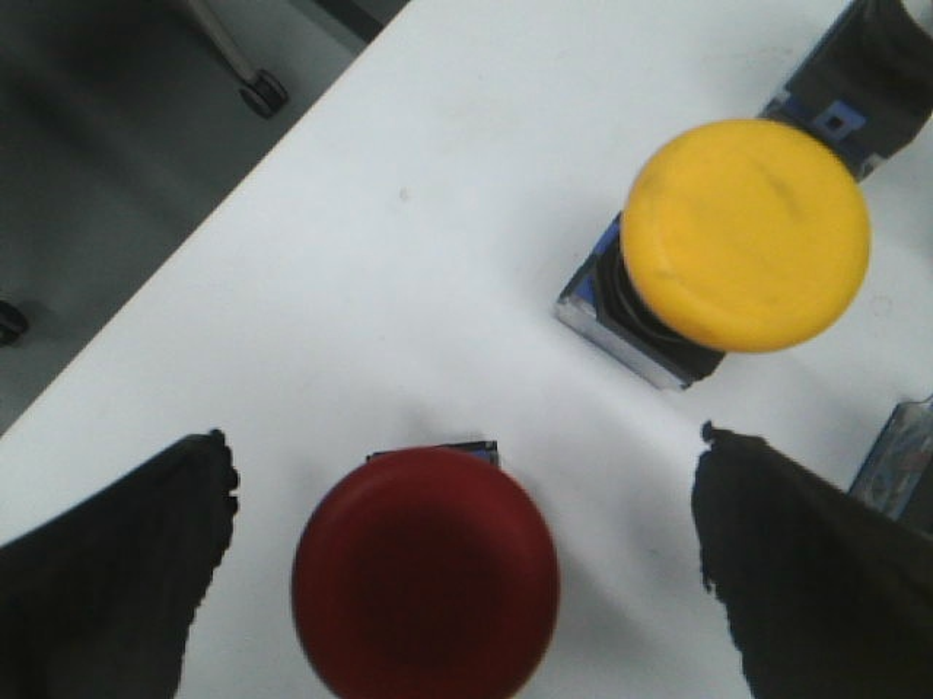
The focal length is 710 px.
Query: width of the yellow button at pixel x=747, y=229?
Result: Looks like 3.8 cm.
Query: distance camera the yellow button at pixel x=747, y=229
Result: The depth is 11.1 cm.
